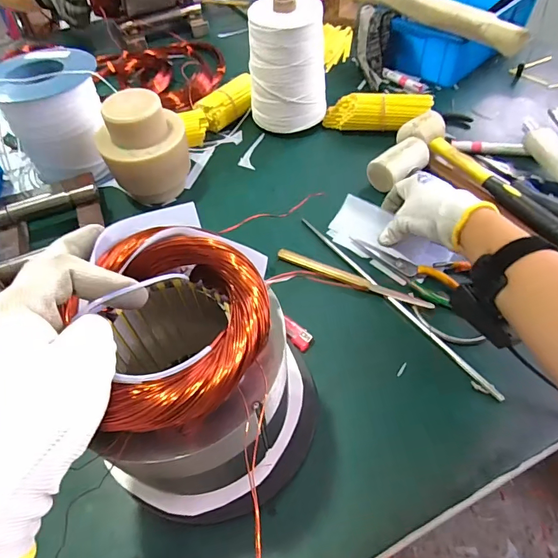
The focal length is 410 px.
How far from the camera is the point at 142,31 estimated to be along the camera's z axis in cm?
85.7

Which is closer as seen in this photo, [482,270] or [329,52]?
[482,270]

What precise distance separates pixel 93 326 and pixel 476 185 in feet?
1.627

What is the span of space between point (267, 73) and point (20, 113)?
1.083 ft

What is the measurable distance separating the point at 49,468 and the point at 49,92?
1.682 ft

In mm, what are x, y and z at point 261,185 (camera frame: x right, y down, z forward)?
(-26, -134, 597)

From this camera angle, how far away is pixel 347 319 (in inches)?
17.77

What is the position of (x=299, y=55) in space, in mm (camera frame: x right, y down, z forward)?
(28, -304, 570)

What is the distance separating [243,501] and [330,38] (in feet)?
2.752

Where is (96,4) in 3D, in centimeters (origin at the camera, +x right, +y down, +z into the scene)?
(-35.4, -53.2, 81.0)

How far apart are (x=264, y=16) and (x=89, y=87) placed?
25.5cm

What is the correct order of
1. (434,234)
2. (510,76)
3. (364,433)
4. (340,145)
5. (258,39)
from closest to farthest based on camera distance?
(364,433)
(434,234)
(258,39)
(340,145)
(510,76)

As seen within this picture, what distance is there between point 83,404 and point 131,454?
5.8 centimetres

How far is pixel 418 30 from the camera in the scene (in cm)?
69.0

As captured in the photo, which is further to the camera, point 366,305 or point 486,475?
point 366,305

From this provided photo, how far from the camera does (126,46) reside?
877mm

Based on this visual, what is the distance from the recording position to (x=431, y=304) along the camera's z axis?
444mm

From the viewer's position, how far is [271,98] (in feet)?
2.028

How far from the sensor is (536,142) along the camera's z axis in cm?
56.4

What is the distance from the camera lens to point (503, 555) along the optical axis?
939 mm

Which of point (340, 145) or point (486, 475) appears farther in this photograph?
point (340, 145)

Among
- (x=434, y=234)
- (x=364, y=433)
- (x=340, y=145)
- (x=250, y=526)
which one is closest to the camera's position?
(x=250, y=526)

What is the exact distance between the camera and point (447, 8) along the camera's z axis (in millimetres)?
642
